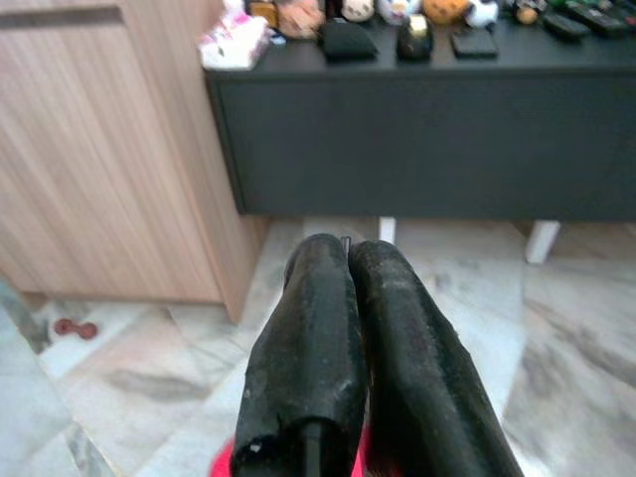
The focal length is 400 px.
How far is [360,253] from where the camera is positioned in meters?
0.087

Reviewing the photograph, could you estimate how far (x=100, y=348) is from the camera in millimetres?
969

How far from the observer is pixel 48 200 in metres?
0.784

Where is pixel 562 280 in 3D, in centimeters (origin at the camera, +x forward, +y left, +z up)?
(102.6, -63.6, -12.6)

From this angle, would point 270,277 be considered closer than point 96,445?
No

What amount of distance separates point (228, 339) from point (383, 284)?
94.9 centimetres

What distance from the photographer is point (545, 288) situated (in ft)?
3.323

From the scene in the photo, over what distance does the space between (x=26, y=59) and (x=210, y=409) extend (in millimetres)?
702

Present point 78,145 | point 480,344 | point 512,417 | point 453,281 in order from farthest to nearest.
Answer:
point 453,281, point 480,344, point 512,417, point 78,145

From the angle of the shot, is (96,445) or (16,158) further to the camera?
(96,445)

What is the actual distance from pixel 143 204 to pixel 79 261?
10.98 inches

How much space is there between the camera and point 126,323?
1017 millimetres

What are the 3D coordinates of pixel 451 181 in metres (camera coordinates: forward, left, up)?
(0.857, -0.291, 0.108)

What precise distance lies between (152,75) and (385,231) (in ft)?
2.236

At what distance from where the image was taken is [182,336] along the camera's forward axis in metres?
0.978

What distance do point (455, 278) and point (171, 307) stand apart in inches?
29.46

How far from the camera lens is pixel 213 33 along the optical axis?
71.6 cm

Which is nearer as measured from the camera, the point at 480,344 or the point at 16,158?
the point at 16,158

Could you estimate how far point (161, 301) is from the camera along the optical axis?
98.5 centimetres

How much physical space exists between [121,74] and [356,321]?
0.639 meters

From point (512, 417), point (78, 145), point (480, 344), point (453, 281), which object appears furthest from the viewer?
point (453, 281)

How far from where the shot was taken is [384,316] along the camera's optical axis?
0.065m

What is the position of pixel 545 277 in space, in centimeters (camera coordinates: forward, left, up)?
(103.9, -59.7, -11.9)
